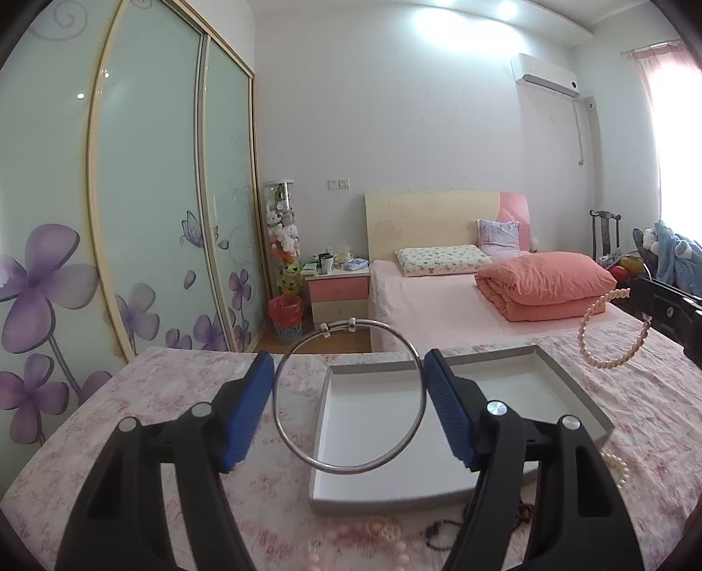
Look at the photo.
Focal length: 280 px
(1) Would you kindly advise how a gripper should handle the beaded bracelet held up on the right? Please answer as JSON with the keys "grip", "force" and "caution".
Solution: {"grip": "pinch a short section of the beads", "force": "gentle", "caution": "avoid pulling hard, as the strand could snap or catch on something"}
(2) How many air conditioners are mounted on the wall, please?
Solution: Just one.
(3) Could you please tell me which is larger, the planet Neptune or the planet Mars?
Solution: Neptune is much larger than Mars.
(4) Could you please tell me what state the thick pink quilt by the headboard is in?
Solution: The quilt is folded up.
(5) The shallow white box at pixel (x=508, y=389) from the surface at (x=481, y=199), distance? In feet, please.
Solution: 7.0 feet.
(6) What is the distance between the camera and the surface at (x=460, y=446)? In feet, please.
Solution: 0.2 feet.
